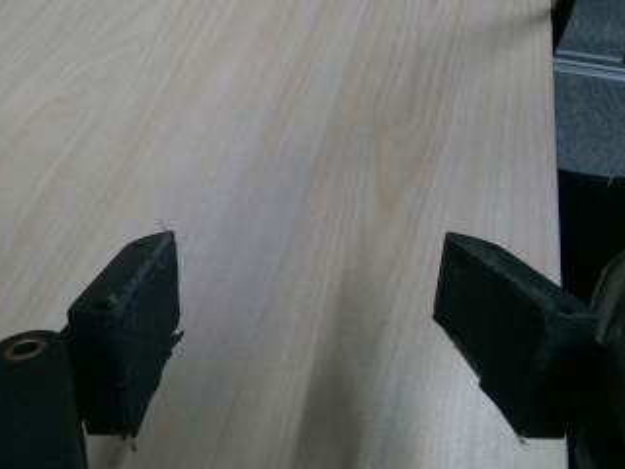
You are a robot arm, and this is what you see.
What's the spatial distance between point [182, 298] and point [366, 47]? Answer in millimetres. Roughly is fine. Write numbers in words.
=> one hundred seventy-four millimetres
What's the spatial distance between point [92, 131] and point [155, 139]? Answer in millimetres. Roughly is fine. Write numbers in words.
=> thirty-five millimetres
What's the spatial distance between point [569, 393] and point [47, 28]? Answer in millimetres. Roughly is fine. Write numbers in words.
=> three hundred twenty millimetres
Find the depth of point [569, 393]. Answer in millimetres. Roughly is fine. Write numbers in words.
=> seventy-five millimetres
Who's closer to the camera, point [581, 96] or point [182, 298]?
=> point [182, 298]
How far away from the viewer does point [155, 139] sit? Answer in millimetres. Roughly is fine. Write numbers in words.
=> two hundred six millimetres
